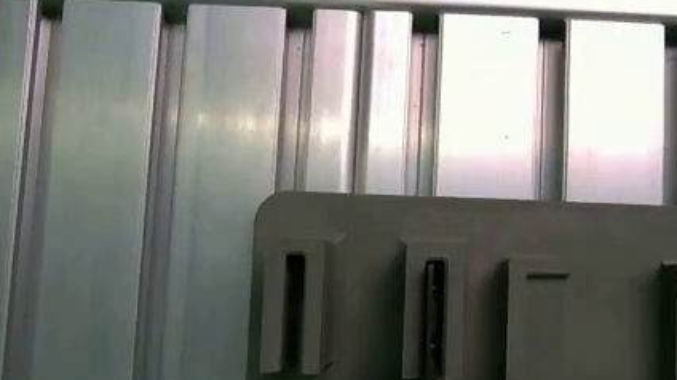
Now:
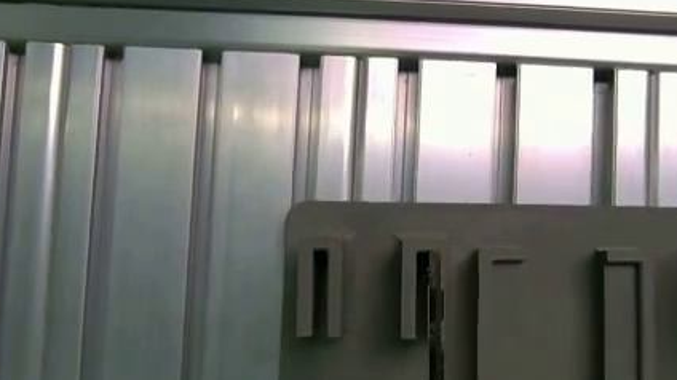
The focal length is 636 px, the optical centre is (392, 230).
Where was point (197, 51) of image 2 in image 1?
[155, 6]
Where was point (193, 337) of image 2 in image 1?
[145, 372]
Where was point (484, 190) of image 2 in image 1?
[523, 186]
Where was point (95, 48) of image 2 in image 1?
[26, 2]
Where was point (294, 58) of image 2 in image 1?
[279, 14]
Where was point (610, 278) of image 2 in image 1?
out of view
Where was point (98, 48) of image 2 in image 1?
[30, 2]
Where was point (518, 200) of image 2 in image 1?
[567, 198]
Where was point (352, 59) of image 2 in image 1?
[353, 15]
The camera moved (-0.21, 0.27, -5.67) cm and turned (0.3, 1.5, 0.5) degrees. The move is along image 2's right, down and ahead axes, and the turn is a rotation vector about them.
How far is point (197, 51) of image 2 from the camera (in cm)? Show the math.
Same point in image 1: (155, 6)
Lens distortion: small
With the camera's turn undone = (155, 6) rotated by (-0.3, -1.5, -0.5) degrees = (134, 10)
Disparity in x = 134 − 197 = -63 px
Pixels from centre = 134 − 392 = -258 px
Depth = (focal length × move right − pixels from centre × move ahead) ÷ disparity = (636 × (-0.21) − (-258) × (-5.67)) ÷ (-63) = (-133.56 − 1462.86) ÷ (-63) = -1596.42 ÷ (-63) = 25.3 cm
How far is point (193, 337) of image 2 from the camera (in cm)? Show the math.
Same point in image 1: (145, 372)
Lens distortion: small
With the camera's turn undone = (145, 372) rotated by (-0.3, -1.5, -0.5) degrees = (127, 379)
Disparity in x = 127 − 193 = -66 px
Pixels from centre = 127 − 392 = -265 px
Depth = (focal length × move right − pixels from centre × move ahead) ÷ disparity = (636 × (-0.21) − (-265) × (-5.67)) ÷ (-66) = (-133.56 − 1502.55) ÷ (-66) = -1636.11 ÷ (-66) = 24.8 cm
